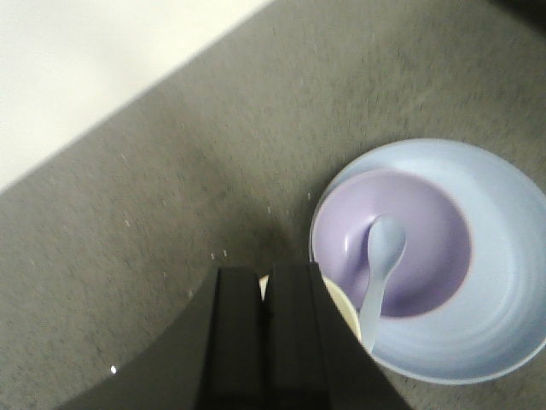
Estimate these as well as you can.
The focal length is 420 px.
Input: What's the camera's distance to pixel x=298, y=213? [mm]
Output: 458 mm
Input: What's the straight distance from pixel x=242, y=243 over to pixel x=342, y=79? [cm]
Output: 24.3 cm
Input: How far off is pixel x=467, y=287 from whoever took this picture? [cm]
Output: 39.5 cm
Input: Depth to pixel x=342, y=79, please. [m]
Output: 0.531 m
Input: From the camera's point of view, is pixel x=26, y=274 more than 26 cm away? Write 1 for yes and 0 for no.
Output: 1
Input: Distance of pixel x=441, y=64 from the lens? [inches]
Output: 20.3 in
